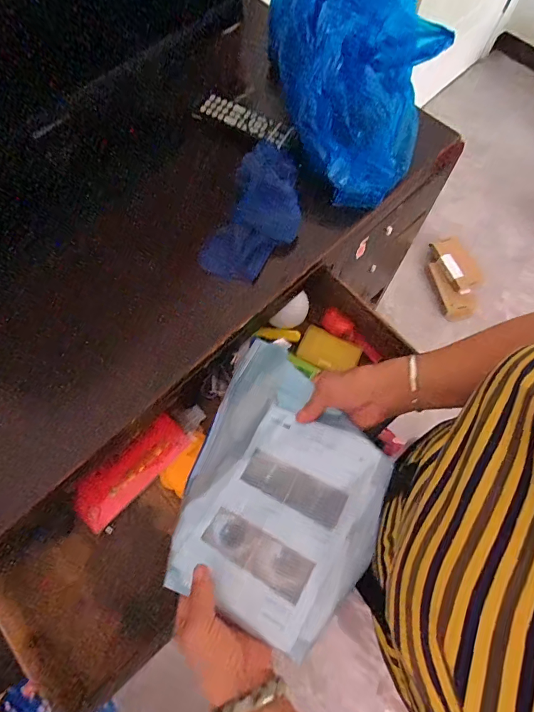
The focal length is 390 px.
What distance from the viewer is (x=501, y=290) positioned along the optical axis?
4.805ft

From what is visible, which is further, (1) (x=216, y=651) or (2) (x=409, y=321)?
(2) (x=409, y=321)

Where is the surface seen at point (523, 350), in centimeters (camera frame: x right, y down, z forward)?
(19.3, -0.4, 29.7)

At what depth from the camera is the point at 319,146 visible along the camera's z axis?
1.798 ft

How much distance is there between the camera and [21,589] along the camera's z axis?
1.646 feet

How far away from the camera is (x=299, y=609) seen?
0.367 m

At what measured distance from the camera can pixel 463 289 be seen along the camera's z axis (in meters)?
1.462

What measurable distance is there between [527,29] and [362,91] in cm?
186.1

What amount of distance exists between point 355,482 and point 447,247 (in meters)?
1.360

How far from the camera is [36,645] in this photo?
47.4 cm

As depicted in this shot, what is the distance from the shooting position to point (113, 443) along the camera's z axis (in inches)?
23.22

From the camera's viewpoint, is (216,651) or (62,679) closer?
(216,651)

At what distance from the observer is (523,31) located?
1.723 m

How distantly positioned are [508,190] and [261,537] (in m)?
1.874

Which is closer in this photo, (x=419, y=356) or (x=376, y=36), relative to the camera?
(x=419, y=356)

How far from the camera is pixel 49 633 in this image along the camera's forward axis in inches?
19.12

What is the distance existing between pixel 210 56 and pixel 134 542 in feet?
2.425

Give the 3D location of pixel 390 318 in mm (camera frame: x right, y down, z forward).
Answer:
(468, -141, 1489)

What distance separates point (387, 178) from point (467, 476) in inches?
19.13

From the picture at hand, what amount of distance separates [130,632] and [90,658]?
50 millimetres

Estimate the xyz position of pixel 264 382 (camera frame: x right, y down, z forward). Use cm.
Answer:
(-0.4, 3.5, 52.1)

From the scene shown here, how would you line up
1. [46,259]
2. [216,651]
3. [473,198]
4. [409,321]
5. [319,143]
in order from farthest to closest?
1. [473,198]
2. [409,321]
3. [46,259]
4. [319,143]
5. [216,651]

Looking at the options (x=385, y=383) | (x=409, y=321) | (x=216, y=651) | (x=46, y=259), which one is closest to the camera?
(x=216, y=651)
